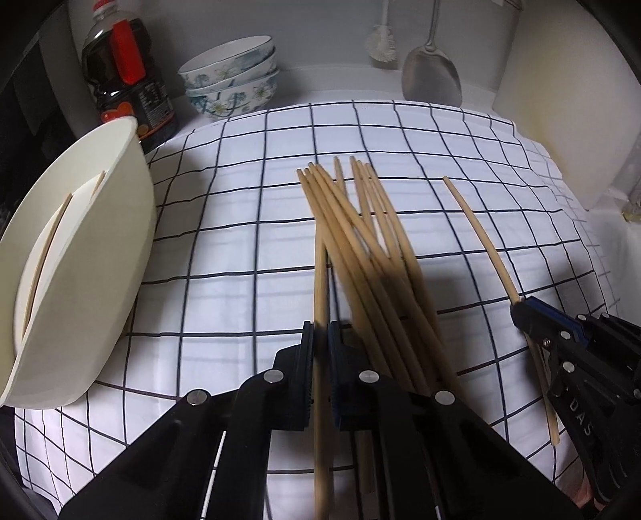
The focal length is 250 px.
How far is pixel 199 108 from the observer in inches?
8.58

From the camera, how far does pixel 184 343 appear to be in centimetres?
12.7

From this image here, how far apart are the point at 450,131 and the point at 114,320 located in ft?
1.17

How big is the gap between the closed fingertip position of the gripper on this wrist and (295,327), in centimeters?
1.4

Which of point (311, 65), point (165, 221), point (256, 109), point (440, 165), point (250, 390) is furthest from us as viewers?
point (311, 65)

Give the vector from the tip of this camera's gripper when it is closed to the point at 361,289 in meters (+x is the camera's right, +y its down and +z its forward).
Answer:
(0.023, -0.022, 0.007)

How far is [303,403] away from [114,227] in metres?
0.13

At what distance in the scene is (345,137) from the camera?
0.22m

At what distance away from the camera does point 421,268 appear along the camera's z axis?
150mm

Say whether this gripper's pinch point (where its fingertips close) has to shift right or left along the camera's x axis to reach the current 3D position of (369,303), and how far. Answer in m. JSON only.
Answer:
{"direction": "right", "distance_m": 0.027}

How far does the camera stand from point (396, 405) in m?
0.06

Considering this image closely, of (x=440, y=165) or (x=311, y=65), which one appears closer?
(x=440, y=165)

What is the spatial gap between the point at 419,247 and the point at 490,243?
0.07 metres

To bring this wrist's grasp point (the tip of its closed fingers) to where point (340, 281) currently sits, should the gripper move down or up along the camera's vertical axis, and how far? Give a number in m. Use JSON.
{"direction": "up", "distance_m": 0.027}

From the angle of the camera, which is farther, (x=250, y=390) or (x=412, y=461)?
(x=250, y=390)

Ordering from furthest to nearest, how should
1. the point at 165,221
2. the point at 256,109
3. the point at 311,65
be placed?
the point at 311,65, the point at 256,109, the point at 165,221

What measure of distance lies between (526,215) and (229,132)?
314 millimetres

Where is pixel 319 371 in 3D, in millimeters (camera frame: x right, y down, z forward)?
(-1, 54, 120)

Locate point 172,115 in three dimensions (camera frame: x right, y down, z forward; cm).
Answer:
(-20.6, -21.1, 24.6)

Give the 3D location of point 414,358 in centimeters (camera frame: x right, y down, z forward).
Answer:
(4.9, 4.7, 11.6)

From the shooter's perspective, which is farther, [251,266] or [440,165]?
[440,165]

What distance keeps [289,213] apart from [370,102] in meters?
0.17

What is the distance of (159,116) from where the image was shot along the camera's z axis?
8.80 inches

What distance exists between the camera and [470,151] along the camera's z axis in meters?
0.22

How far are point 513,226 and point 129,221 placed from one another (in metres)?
0.29

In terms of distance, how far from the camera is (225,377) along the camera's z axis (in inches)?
4.67

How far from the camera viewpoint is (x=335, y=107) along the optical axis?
0.741 feet
